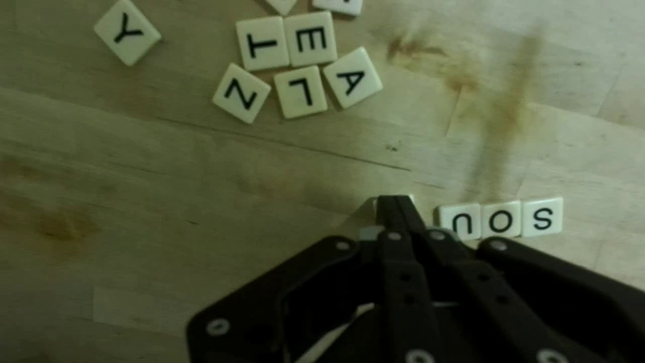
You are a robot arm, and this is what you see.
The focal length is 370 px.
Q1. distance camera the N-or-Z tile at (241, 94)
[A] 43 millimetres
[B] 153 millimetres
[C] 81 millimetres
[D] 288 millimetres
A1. [B] 153 millimetres

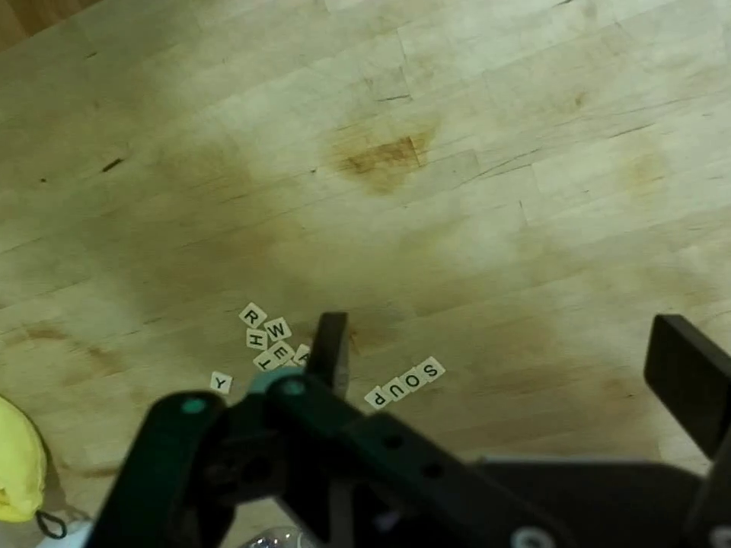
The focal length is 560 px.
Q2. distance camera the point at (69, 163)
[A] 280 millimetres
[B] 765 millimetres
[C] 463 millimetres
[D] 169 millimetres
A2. [C] 463 millimetres

